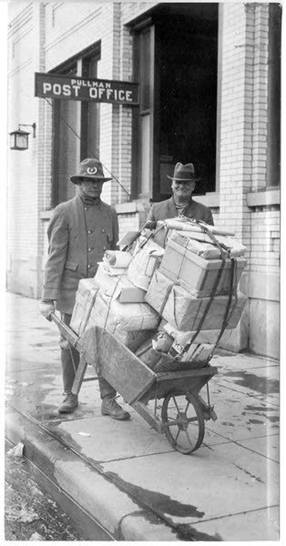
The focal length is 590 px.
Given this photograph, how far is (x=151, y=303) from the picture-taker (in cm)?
387

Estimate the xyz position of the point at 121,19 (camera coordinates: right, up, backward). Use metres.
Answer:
(-0.35, 4.08, -9.54)

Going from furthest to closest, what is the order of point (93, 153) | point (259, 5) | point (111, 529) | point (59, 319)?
1. point (93, 153)
2. point (259, 5)
3. point (59, 319)
4. point (111, 529)

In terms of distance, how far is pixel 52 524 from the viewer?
144 inches

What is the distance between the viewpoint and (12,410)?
211 inches

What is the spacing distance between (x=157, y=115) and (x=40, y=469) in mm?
6297

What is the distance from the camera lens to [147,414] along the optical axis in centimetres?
398

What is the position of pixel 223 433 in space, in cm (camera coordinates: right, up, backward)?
(63, -125, -462)

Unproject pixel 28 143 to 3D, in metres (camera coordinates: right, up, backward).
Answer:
(-2.22, 2.51, -11.46)

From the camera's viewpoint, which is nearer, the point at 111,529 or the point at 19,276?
the point at 111,529

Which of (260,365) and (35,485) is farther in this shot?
(260,365)

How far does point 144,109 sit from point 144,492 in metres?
7.13

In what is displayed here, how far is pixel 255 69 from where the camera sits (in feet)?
22.3

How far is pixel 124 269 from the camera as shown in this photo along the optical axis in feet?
13.9

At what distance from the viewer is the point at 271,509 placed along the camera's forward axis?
3395 mm

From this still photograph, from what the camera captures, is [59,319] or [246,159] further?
[246,159]

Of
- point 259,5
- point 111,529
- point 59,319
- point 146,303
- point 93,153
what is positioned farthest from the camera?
point 93,153

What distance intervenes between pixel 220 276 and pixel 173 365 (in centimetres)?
80

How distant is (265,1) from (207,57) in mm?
5307

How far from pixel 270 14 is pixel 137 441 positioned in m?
4.97

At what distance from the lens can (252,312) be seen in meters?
7.03

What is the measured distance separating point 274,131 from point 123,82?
3.20 meters

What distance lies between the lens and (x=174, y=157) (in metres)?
9.52
